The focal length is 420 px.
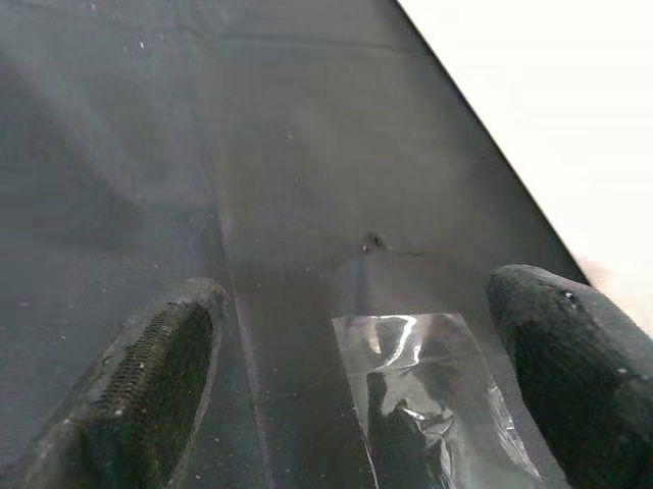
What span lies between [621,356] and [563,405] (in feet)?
0.05

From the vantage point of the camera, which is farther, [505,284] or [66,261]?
[66,261]

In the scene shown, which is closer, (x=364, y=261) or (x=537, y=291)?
(x=537, y=291)

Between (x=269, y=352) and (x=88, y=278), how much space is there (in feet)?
0.25

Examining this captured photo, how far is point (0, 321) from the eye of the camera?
14.3cm

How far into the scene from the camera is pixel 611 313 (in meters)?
0.07

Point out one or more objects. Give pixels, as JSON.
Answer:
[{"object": "black cloth", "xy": [255, 153]}, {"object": "small clear plastic bag", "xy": [429, 402]}]

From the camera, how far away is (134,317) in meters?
0.07

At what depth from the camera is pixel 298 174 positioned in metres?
0.23

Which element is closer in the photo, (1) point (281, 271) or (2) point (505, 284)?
(2) point (505, 284)

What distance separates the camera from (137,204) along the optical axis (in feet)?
0.61

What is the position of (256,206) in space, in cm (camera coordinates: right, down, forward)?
(-3.6, -1.8, 20.6)

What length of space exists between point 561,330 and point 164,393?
0.07 m

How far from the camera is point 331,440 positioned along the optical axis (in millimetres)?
149

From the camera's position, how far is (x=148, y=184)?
0.636ft

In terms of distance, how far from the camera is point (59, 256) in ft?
0.53

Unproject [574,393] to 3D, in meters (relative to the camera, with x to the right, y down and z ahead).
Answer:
(0.040, 0.025, 0.068)

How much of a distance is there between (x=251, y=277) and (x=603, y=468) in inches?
5.62
